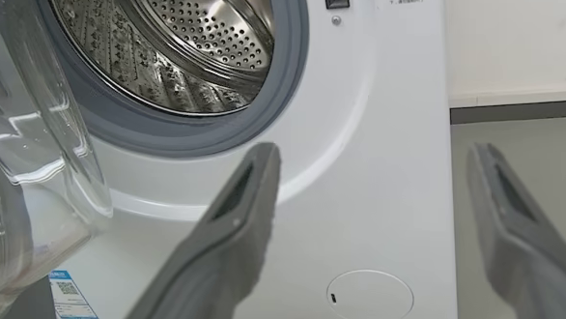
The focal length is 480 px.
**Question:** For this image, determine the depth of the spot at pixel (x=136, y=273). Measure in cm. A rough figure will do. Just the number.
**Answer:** 70

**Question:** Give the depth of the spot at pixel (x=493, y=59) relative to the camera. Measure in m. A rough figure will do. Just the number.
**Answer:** 0.99

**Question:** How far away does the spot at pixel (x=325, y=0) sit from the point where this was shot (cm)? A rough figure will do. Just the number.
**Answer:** 44

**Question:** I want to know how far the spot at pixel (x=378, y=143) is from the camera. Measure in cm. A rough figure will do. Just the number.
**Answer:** 49

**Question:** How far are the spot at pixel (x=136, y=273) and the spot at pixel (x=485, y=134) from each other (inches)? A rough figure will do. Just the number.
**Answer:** 30

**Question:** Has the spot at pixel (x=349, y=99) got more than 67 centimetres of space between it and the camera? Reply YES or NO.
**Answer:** NO.

